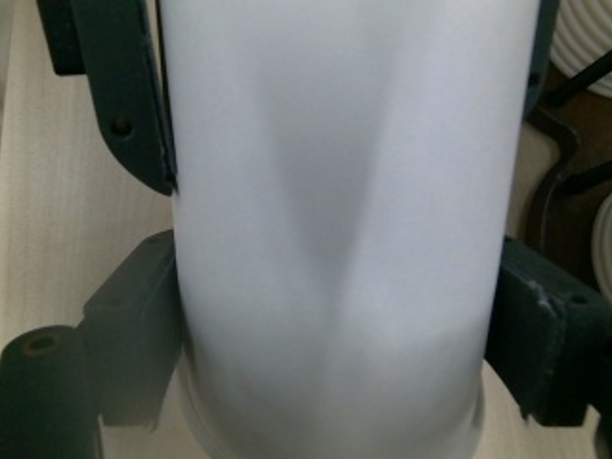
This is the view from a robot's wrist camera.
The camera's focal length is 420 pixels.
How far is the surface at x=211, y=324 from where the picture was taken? The surface at x=211, y=324 sits about 7.1 centimetres away.
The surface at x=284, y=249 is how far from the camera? Approximately 6.1 centimetres.
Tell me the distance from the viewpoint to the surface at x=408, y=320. I'd say 6.5 centimetres.
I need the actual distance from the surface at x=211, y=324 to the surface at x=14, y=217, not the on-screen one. Roughly 13.5 centimetres.
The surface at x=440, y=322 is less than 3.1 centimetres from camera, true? No.
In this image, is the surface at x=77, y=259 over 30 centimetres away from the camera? No.
